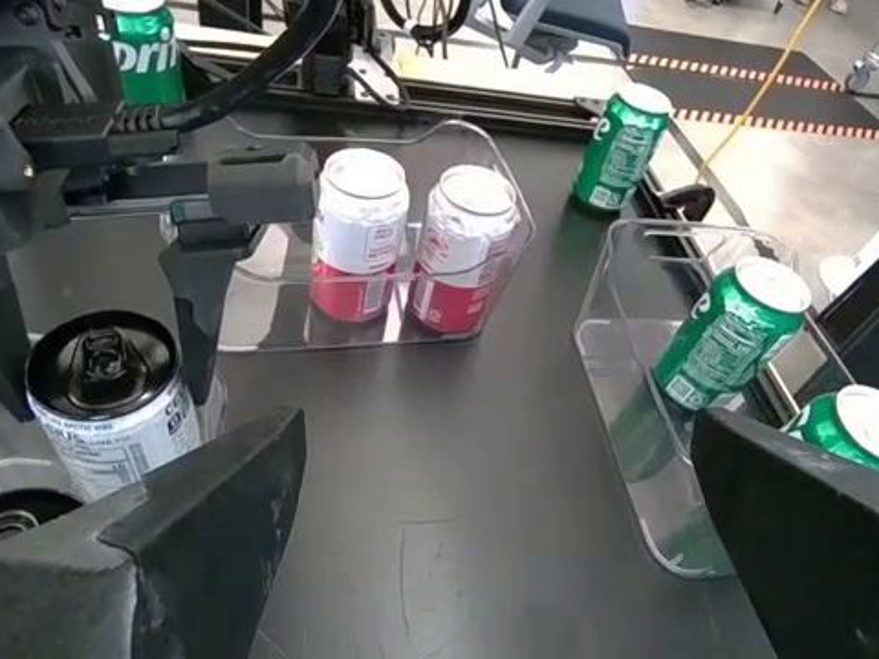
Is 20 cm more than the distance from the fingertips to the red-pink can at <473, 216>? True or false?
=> False.
